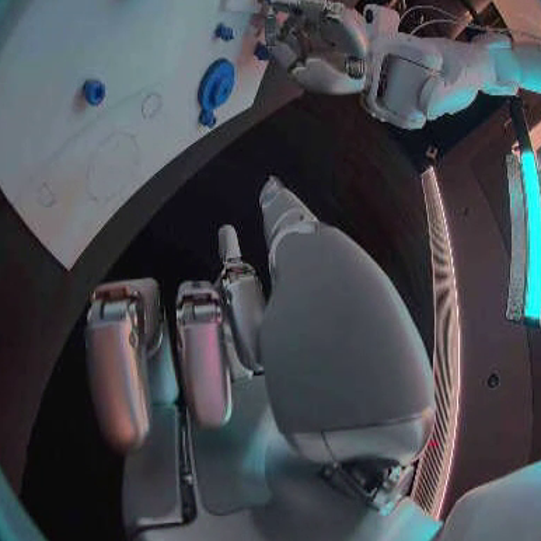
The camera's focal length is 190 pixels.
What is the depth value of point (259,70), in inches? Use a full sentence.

Along the camera's viewing axis, point (259,70) is 10.9 in out.

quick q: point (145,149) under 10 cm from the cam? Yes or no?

no

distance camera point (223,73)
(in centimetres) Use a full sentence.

Point (223,73) is at a depth of 19.0 cm.

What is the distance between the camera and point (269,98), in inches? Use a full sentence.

The depth of point (269,98) is 17.1 in.

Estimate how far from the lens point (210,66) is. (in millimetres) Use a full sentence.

The camera sees point (210,66) at a depth of 177 mm.

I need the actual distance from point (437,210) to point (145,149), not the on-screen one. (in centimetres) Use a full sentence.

The 3D distance between point (437,210) and point (145,149) comes to 249.9 cm.

